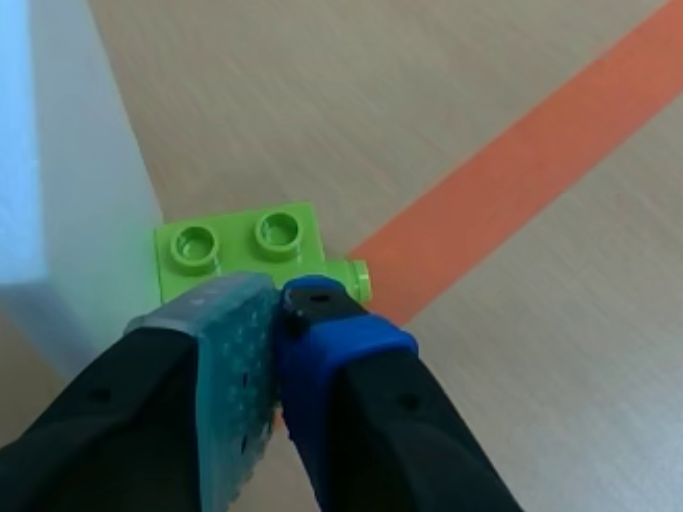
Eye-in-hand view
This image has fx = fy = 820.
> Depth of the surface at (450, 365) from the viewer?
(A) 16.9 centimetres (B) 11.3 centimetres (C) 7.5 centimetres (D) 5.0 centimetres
(A) 16.9 centimetres
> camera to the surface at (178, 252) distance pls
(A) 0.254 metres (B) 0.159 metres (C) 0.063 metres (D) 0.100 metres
(B) 0.159 metres
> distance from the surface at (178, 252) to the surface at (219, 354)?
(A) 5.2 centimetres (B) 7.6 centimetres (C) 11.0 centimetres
(A) 5.2 centimetres
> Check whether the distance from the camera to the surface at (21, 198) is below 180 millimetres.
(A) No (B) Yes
(B) Yes
